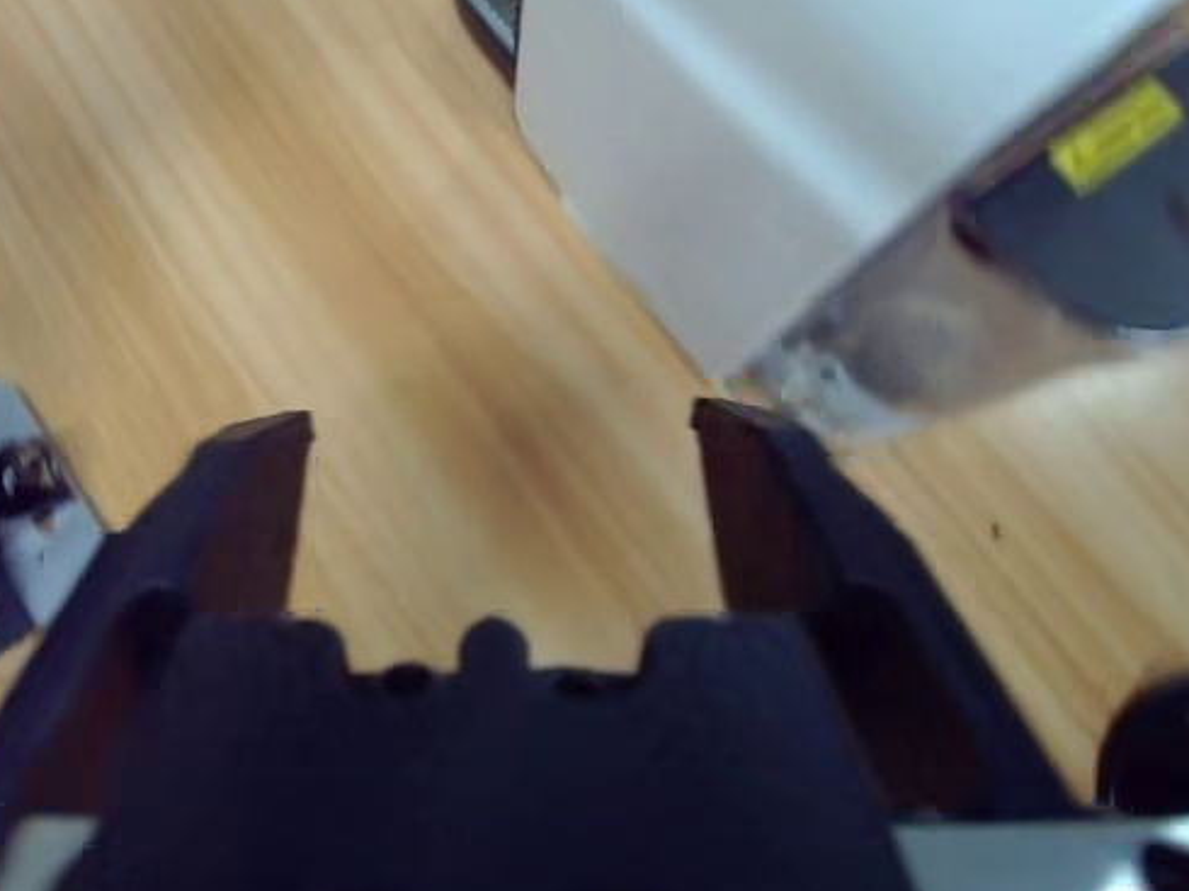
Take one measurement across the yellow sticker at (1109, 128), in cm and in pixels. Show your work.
Actual span ≈ 1.7 cm
Edges: (1096, 110), (1133, 161)
Span in pixels = √((1133 - 1096)² + (161 - 110)²) = 63 px
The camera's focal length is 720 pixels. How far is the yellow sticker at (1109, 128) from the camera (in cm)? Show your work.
Distance = focal length × actual span / span in pixels = 720 × 1.7 / 63 = 19.4 cm
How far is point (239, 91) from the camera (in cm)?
37.0
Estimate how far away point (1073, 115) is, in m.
0.189
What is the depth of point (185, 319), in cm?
34.4
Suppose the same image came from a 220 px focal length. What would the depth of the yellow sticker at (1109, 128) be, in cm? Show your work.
Distance = focal length × actual span / span in pixels = 220 × 1.7 / 63 = 5.9 cm
